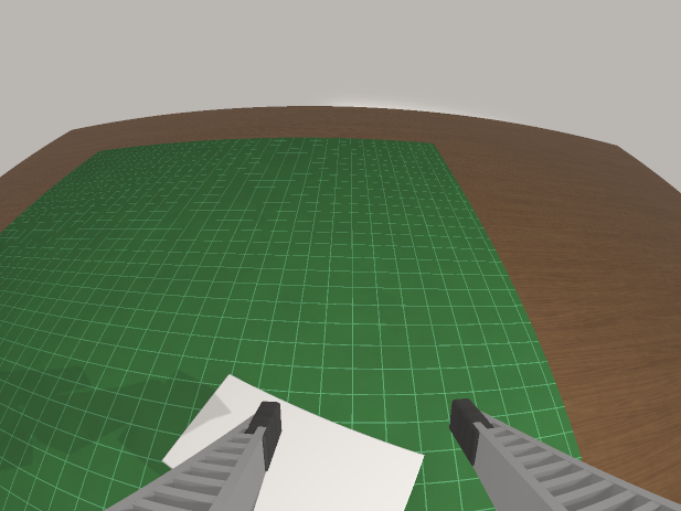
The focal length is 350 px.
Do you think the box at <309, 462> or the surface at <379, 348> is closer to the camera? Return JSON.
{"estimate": "box at <309, 462>"}
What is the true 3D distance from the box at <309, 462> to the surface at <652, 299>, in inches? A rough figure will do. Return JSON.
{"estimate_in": 90}
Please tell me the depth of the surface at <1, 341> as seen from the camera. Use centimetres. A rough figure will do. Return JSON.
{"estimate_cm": 29}
